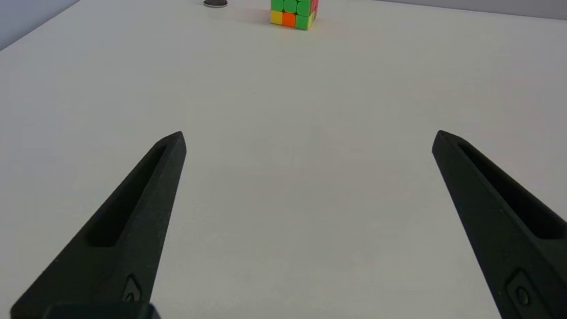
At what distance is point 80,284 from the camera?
2.50 inches

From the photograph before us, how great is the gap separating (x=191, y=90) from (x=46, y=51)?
19.2 cm

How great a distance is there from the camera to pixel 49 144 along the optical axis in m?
0.264

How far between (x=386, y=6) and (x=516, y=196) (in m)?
0.589

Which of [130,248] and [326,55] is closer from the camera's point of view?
[130,248]

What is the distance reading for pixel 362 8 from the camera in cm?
56.5

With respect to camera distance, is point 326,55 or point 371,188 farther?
point 326,55

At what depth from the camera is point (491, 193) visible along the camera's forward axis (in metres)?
0.084

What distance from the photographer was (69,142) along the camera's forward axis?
0.877ft

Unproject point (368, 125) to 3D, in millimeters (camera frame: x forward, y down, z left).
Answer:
(309, -32, -80)

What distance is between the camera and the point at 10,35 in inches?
15.10

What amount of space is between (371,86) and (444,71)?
0.380 ft

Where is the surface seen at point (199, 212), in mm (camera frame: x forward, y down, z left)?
(224, 36, 57)

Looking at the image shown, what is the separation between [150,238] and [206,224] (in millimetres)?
135

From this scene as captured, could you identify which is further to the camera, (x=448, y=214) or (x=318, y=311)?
(x=448, y=214)

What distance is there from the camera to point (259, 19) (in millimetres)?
492

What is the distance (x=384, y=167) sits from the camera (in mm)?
269
